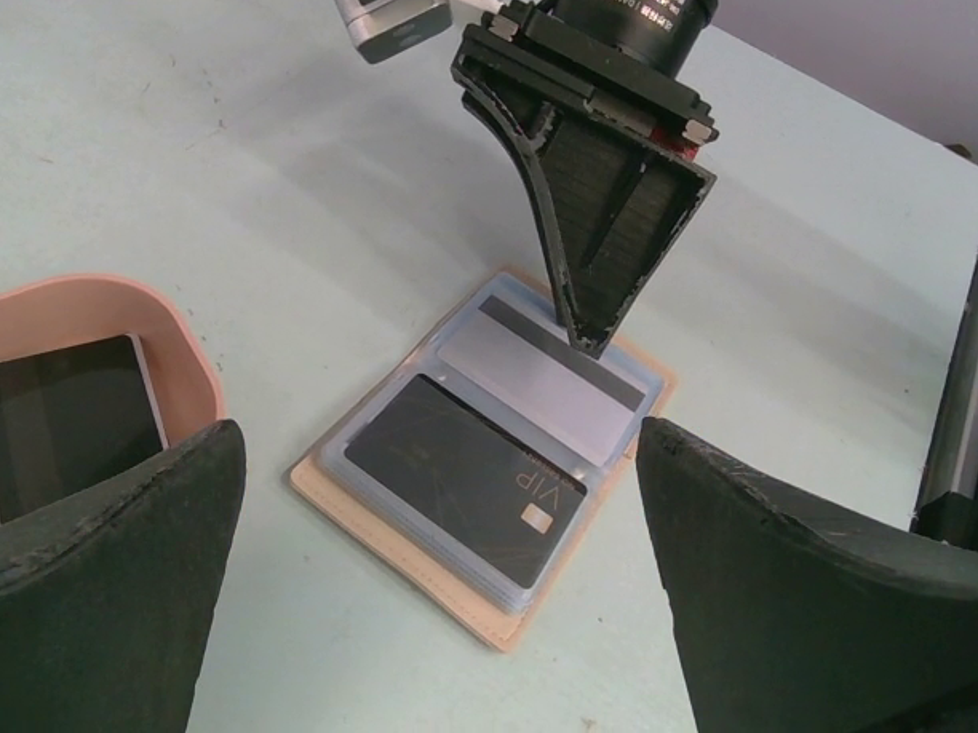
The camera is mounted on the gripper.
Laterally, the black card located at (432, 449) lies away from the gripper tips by 0.4 centimetres left.
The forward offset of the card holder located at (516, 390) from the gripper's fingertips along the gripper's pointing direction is 9.6 centimetres.
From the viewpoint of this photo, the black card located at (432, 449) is 27.1 centimetres away.
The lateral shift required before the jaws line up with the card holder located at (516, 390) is 3.2 centimetres right.
